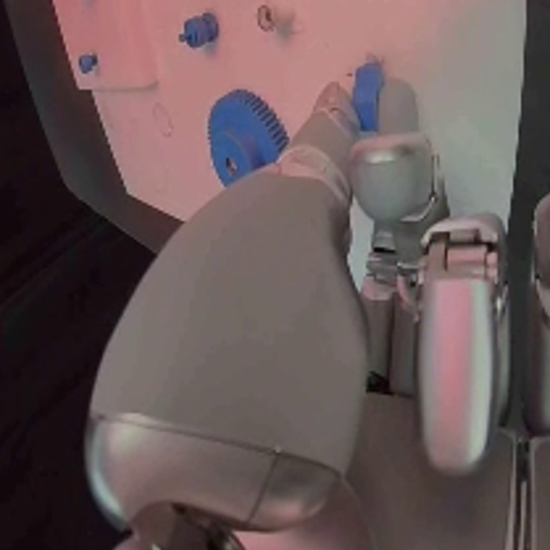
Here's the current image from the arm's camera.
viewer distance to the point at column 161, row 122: 27.2 cm.
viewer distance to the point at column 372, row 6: 12.0 cm.
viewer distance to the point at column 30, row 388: 63.4 cm.
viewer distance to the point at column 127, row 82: 25.5 cm.
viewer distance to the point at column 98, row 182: 49.2 cm.
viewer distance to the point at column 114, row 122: 33.8 cm.
